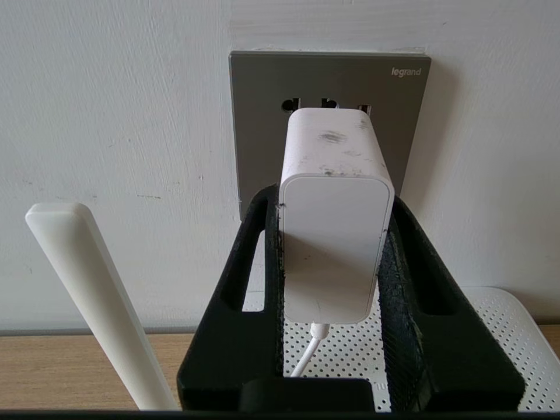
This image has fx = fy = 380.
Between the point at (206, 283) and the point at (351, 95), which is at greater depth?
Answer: point at (206, 283)
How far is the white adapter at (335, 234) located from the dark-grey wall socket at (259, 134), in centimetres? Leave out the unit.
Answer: 9.5
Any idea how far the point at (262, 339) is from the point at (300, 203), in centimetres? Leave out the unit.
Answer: 3.4
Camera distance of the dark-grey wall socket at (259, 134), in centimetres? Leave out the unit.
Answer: 17.9
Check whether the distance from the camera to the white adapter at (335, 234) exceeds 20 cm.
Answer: no
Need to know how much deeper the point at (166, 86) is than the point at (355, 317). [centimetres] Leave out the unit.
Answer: 5.9
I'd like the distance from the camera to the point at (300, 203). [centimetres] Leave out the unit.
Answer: 9.2
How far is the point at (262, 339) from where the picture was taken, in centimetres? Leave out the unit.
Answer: 7.3
